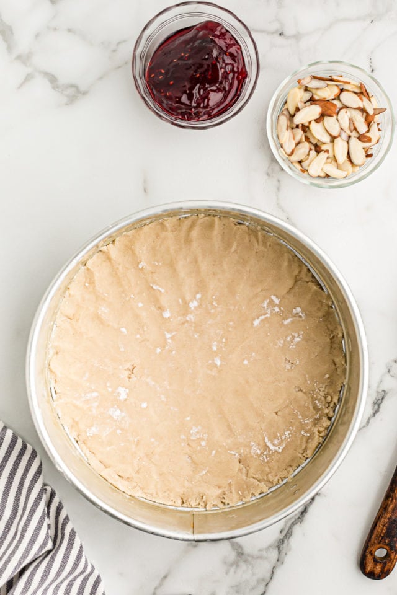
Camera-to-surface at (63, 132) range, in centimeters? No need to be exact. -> 61
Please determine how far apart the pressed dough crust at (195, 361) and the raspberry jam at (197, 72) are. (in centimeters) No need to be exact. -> 21
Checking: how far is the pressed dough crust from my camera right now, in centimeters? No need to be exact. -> 61
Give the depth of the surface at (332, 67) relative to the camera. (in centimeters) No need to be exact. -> 62
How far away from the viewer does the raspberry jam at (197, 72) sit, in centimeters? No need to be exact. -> 58
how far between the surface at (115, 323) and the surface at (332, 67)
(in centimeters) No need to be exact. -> 25
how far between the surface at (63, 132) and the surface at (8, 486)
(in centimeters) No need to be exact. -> 27
